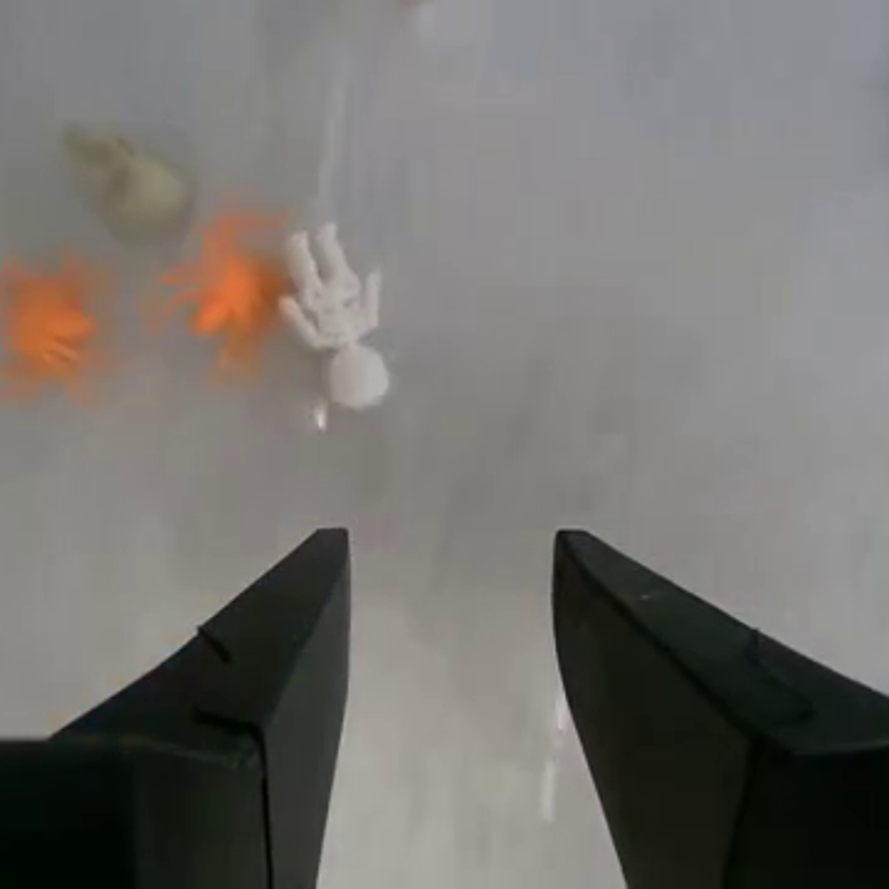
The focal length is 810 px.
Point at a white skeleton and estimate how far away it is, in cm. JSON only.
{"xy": [334, 307], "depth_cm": 16.2}
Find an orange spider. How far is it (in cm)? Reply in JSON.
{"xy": [43, 295], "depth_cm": 16.7}
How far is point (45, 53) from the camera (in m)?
0.16
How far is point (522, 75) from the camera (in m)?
0.16
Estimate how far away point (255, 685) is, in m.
0.07
